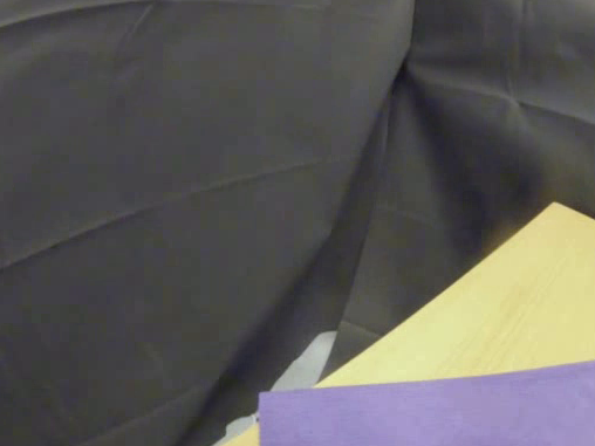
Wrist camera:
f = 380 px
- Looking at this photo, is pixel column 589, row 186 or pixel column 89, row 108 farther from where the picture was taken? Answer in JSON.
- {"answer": "pixel column 589, row 186"}
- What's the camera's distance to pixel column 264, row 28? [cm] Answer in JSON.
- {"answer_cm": 57.6}
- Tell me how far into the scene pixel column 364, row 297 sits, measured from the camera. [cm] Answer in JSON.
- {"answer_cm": 115.4}
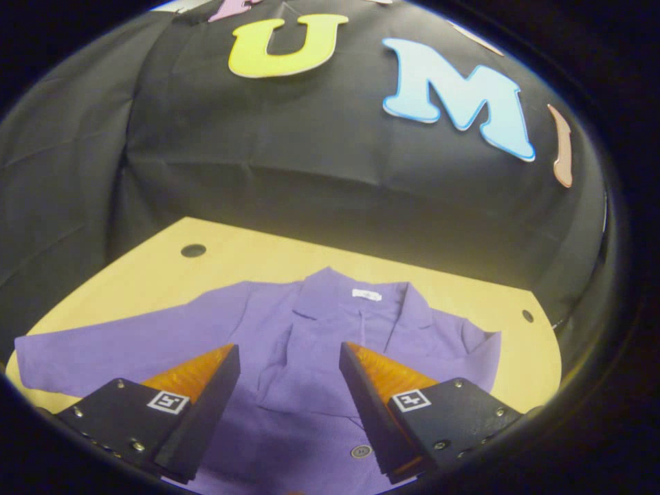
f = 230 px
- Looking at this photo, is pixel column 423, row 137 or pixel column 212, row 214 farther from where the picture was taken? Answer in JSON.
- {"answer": "pixel column 212, row 214"}
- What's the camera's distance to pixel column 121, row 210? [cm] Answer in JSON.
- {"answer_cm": 49.5}
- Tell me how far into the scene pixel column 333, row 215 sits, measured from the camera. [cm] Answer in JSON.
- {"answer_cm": 46.7}
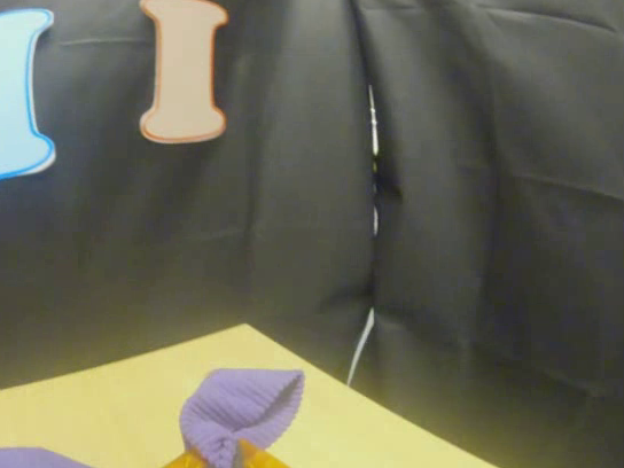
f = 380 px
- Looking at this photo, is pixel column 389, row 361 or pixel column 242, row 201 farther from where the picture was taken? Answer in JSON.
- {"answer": "pixel column 389, row 361"}
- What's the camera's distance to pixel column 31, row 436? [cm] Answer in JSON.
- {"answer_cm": 28.3}
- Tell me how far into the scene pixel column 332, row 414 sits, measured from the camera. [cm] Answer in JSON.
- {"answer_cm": 42.5}
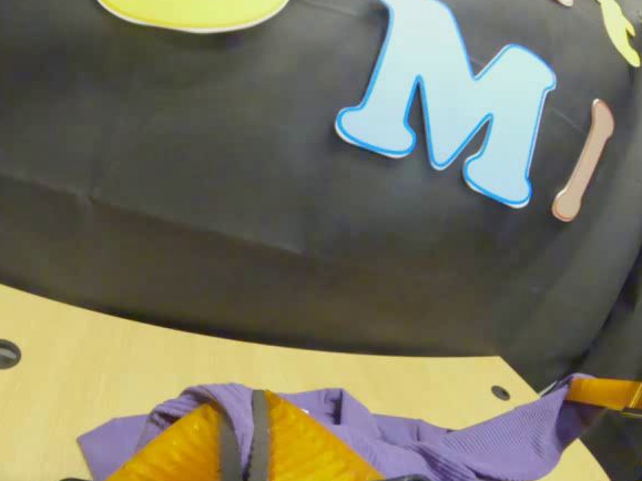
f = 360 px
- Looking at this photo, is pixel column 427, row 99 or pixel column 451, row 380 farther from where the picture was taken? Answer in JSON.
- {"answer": "pixel column 451, row 380"}
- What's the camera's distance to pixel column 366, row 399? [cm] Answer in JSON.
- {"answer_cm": 51.3}
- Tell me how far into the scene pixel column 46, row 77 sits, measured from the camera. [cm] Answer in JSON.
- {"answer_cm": 34.8}
